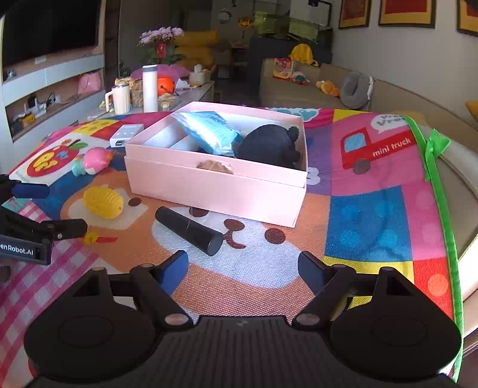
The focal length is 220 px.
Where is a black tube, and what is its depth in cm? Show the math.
Location: (188, 230)
Endpoints: (183, 239), (192, 220)
Span in pixels = sqrt((192 - 183)**2 + (239 - 220)**2) = 21 px
Actual span ~ 2.0 cm
Distance from the camera = focal length * actual span / span in pixels = 220 * 2.0 / 21 = 21.0 cm
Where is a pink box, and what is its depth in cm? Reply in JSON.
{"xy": [215, 185], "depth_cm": 22.2}
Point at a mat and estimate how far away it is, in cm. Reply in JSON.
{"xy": [373, 226], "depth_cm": 21.8}
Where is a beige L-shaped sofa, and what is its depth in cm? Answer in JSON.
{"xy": [302, 89], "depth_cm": 156.2}
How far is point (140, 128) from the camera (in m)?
0.393
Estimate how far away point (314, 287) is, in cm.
10.5
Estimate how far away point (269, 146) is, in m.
0.255
